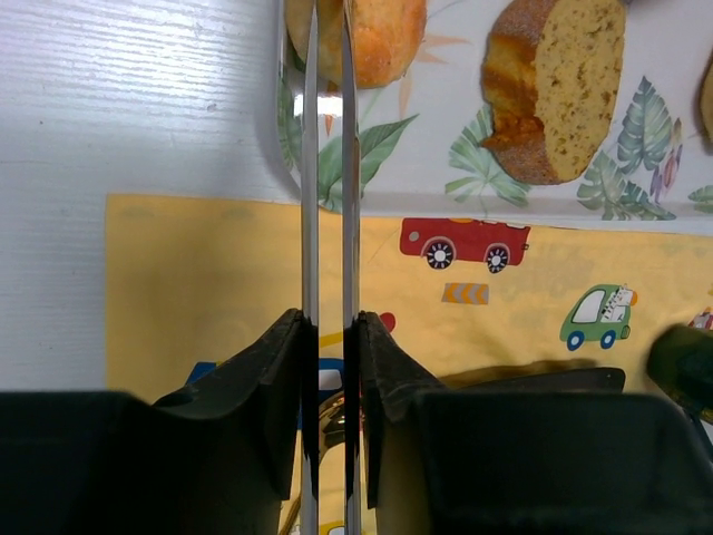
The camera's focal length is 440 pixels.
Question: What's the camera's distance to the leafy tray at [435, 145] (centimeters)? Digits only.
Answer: 24.7

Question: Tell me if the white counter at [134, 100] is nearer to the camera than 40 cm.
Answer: yes

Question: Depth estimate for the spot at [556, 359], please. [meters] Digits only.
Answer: 0.354

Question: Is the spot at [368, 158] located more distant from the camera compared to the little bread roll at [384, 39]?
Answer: yes

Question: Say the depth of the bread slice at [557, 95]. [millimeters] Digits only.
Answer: 241

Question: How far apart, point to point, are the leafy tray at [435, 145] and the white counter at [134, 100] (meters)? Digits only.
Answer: 0.154

